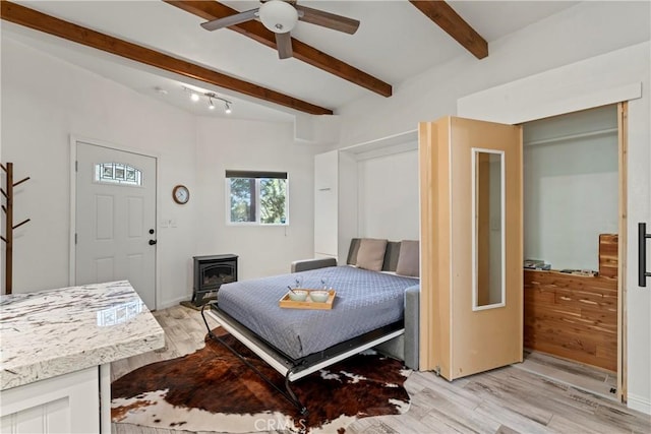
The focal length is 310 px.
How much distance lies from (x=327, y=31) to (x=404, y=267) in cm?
264

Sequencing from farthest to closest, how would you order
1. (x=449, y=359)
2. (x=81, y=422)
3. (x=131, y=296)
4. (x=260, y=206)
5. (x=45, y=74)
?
(x=260, y=206) → (x=45, y=74) → (x=449, y=359) → (x=131, y=296) → (x=81, y=422)

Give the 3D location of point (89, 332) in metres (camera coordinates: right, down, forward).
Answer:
(-0.74, 0.36, 0.96)

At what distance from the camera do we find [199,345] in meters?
3.14

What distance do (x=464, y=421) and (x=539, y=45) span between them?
3.06 meters

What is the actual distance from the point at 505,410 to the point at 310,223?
3946 millimetres

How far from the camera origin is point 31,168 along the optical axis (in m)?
3.08

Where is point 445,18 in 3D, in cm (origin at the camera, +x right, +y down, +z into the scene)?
(98, -162, 251)

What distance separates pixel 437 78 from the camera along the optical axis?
3.52 meters

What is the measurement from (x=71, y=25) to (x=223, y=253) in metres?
3.30

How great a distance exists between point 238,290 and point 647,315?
309 cm

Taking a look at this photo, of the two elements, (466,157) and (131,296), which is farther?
(466,157)

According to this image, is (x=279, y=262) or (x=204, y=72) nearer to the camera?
(x=204, y=72)

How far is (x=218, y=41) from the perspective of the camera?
2.98 meters

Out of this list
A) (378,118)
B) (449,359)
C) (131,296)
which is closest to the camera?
(131,296)

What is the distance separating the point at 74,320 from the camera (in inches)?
42.4

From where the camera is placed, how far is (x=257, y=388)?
234 centimetres

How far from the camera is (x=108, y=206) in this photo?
3.82 metres

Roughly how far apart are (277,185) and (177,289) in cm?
226

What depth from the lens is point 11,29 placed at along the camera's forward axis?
9.29 ft

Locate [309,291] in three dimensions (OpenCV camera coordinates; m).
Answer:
(-0.14, 0.64, 2.67)

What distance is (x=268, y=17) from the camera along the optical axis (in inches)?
84.0

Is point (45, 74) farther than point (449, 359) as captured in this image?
Yes
